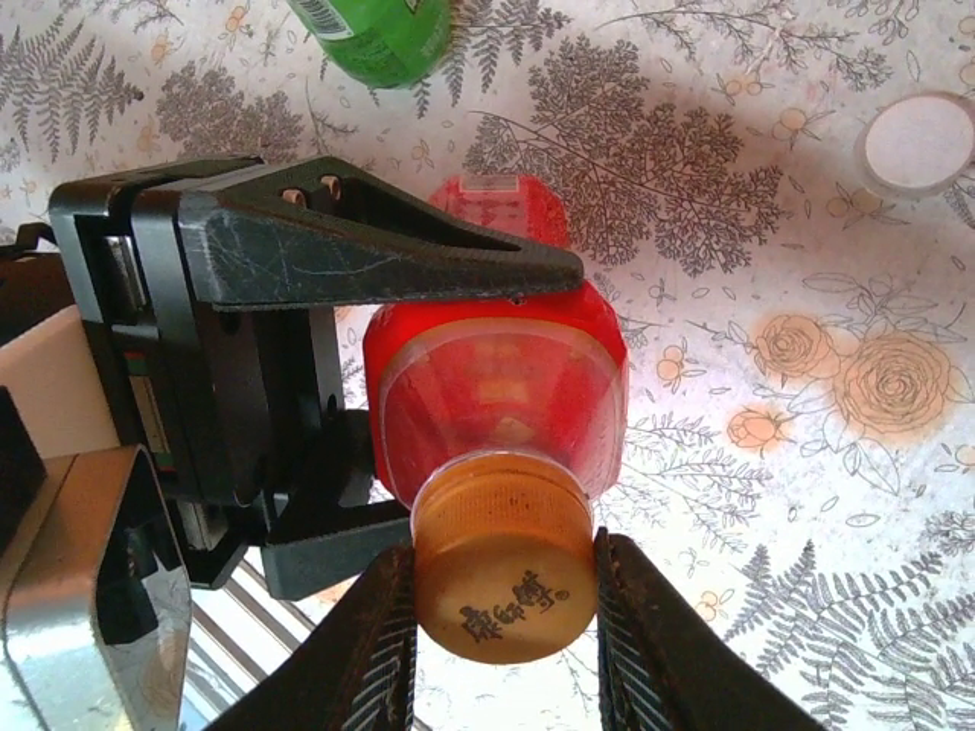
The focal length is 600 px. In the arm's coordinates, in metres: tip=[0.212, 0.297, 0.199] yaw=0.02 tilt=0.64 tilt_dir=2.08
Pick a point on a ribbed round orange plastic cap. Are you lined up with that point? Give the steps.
Ribbed round orange plastic cap: at (508, 585)
Where the gripper would land if lowered straight down: (502, 569)
Error right in the image: about 0.003 m
Error up in the image: about 0.000 m
Image right, in the arm's axes = (cos(yaw), sin(yaw)) = (cos(0.02), sin(0.02)) = (1.000, 0.020)
Image up, in the arm's axes = (-sin(yaw), cos(yaw)) = (-0.020, 1.000)
Move = error right * image right + error up * image up = 0.003 * (1.000, 0.020) + 0.000 * (-0.020, 1.000) = (0.003, 0.000) m
Target = tip + move = (0.212, 0.297) + (0.003, 0.000) = (0.215, 0.297) m
Distance to move = sqrt(0.003^2 + 0.000^2) = 0.003 m
Lined up (within 0.02 m)? 0.003 < 0.02, so yes
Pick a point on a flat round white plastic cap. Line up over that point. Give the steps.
Flat round white plastic cap: at (917, 139)
Where the gripper would land if lowered straight down: (502, 569)
Error right in the image: about 0.119 m
Error up in the image: about 0.137 m
Image right, in the arm's axes = (cos(yaw), sin(yaw)) = (cos(0.02), sin(0.02)) = (1.000, 0.020)
Image up, in the arm's axes = (-sin(yaw), cos(yaw)) = (-0.020, 1.000)
Move = error right * image right + error up * image up = 0.119 * (1.000, 0.020) + 0.137 * (-0.020, 1.000) = (0.116, 0.139) m
Target = tip + move = (0.212, 0.297) + (0.116, 0.139) = (0.328, 0.436) m
Distance to move = sqrt(0.116^2 + 0.139^2) = 0.181 m
Lined up before the move (within 0.02 m)? 0.181 >= 0.02, so no
